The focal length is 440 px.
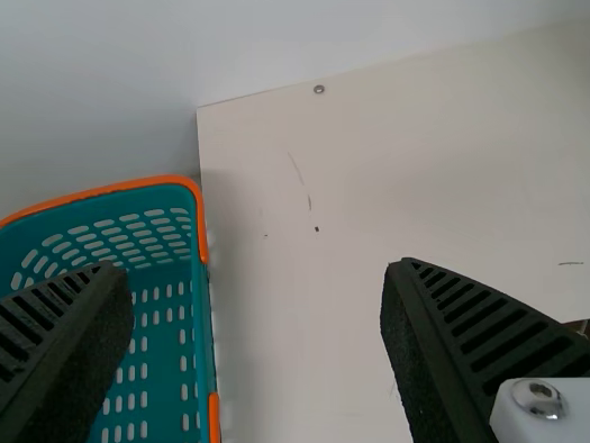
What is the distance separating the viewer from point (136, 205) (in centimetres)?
49.2

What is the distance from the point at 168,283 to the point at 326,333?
0.261 meters

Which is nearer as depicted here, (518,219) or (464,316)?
(464,316)

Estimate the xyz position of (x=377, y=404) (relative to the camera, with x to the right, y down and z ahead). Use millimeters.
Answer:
(74, 166, 394)

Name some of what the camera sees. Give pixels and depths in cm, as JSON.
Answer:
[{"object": "teal basket", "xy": [212, 442], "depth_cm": 34.7}]

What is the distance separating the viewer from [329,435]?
387 mm

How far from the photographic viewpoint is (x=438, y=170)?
496 mm

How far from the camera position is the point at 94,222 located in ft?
1.639

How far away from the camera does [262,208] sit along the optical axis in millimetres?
505

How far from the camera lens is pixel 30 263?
485 mm

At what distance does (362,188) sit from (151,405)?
363mm

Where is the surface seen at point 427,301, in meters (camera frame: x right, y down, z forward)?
(0.030, 0.018, 0.099)

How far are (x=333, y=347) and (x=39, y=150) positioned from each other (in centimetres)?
47.9

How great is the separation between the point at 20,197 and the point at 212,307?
1.265 feet

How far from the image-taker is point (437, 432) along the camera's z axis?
0.254 ft

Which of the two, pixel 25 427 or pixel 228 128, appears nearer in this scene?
pixel 25 427

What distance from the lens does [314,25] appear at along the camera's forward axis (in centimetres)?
51.2

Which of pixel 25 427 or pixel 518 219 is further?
pixel 518 219
